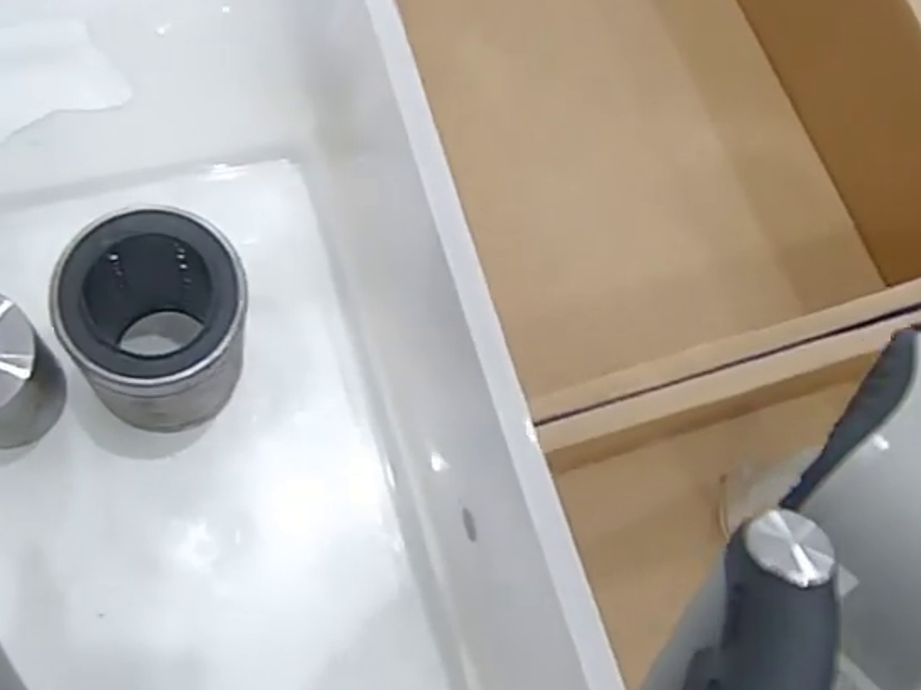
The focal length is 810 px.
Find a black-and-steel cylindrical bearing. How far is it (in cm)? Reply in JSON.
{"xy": [145, 294], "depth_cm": 25.3}
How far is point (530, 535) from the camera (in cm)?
18.7
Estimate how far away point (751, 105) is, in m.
0.354
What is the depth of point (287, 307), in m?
0.295
